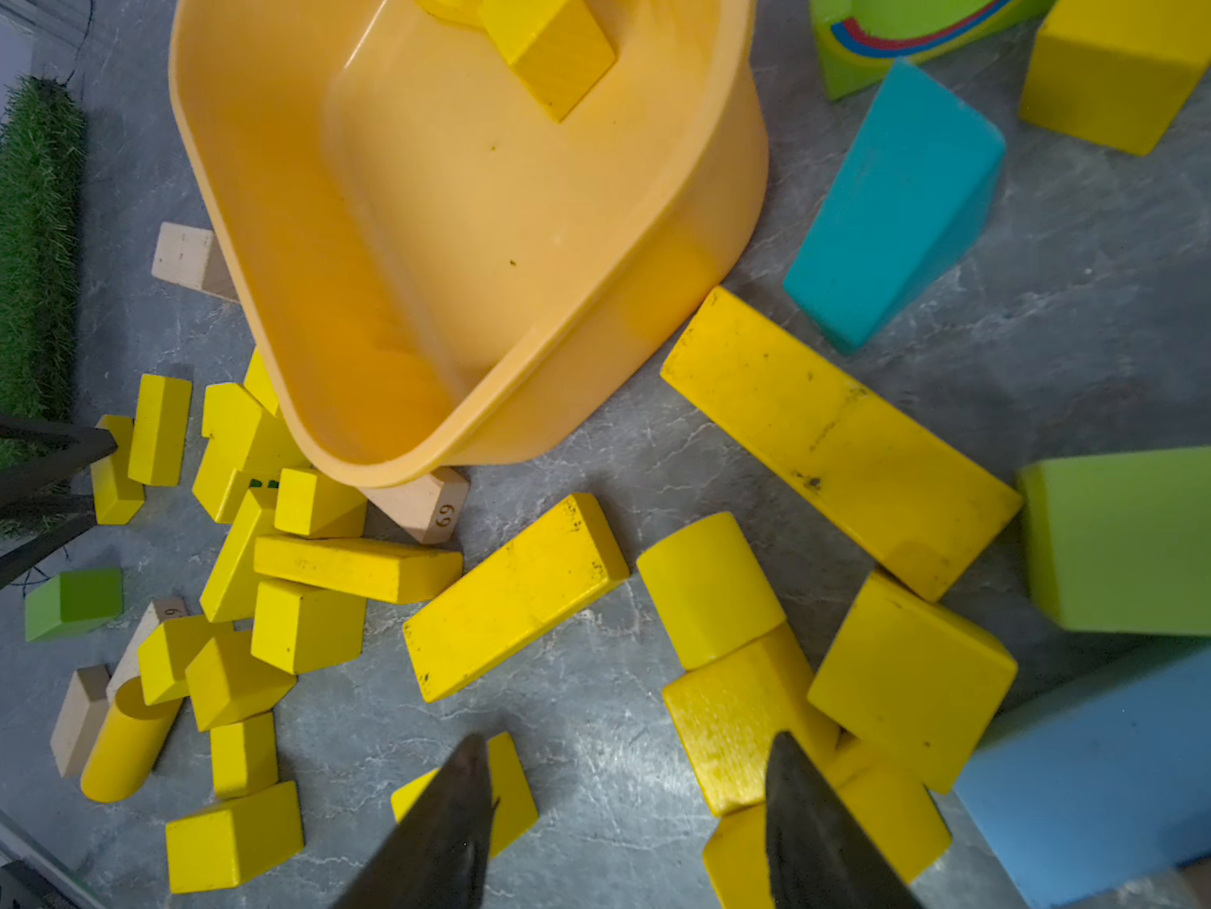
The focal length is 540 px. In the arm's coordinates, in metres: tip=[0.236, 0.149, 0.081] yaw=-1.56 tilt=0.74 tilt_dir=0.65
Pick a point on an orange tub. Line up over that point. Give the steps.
Orange tub: at (680, 271)
Going straight down, the gripper lands at: (704, 705)
Gap right in the picture ≈ -0.002 m
Gap up in the picture ≈ 0.099 m
Picture right, in the arm's axes = (cos(yaw), sin(yaw)) = (cos(-1.56), sin(-1.56)) = (0.011, -1.000)
Picture up, in the arm's axes = (-sin(yaw), cos(yaw)) = (1.000, 0.011)
Move = gap right * picture right + gap up * picture up = -0.002 * (0.011, -1.000) + 0.099 * (1.000, 0.011) = (0.099, 0.003) m
New position = tip + move = (0.236, 0.149) + (0.099, 0.003) = (0.335, 0.152) m
Length of the move = sqrt(0.099^2 + 0.003^2) = 0.099 m
Lined up already (within 0.02 m)? 0.099 >= 0.02, so no
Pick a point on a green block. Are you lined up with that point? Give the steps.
Green block: at (1153, 541)
Going straight down, the gripper lands at: (704, 705)
Gap right in the picture ≈ 0.084 m
Gap up in the picture ≈ 0.038 m
Picture right, in the arm's axes = (cos(yaw), sin(yaw)) = (cos(-1.56), sin(-1.56)) = (0.011, -1.000)
Picture up, in the arm's axes = (-sin(yaw), cos(yaw)) = (1.000, 0.011)
Move = gap right * picture right + gap up * picture up = 0.084 * (0.011, -1.000) + 0.038 * (1.000, 0.011) = (0.039, -0.084) m
New position = tip + move = (0.236, 0.149) + (0.039, -0.084) = (0.275, 0.065) m
Length of the move = sqrt(0.039^2 + (-0.084)^2) = 0.093 m
Lined up (within 0.02 m)? 0.093 >= 0.02, so no
